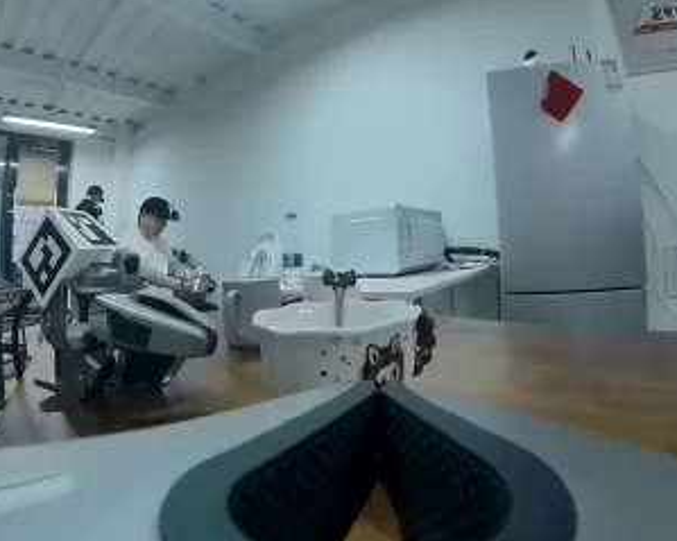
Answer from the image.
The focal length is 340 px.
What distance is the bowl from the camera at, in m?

0.17 m

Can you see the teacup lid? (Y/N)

N

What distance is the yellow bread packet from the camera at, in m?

Not in view

